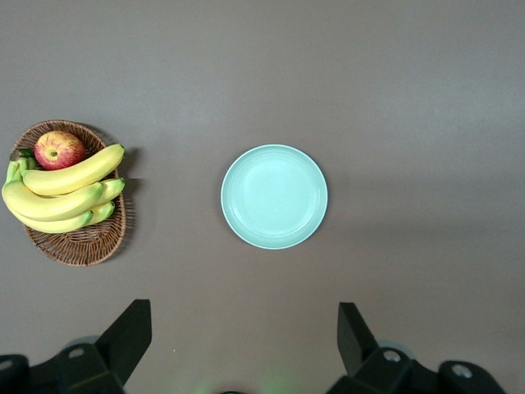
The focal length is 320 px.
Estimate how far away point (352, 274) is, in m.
0.644
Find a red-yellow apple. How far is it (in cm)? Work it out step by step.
Position in the image: (58, 150)
Edges: (53, 131), (65, 167)
Size in the image = √((65 − 53)² + (167 − 131)²) = 38 px
Physical size ≈ 6.3 cm
Distance = focal length × physical size ÷ size in the image = 320 × 6.3 ÷ 38 = 53.1 cm
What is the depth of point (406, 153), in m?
0.599
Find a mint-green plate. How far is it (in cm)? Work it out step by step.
Position in the image: (274, 195)
Edges: (221, 197), (327, 197)
Size in the image = 327 − 221 = 106 px
Physical size ≈ 20.0 cm
Distance = focal length × physical size ÷ size in the image = 320 × 20.0 ÷ 106 = 60.4 cm
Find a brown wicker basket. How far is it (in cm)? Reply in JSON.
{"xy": [79, 241], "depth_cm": 63.5}
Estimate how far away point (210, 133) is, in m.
0.600
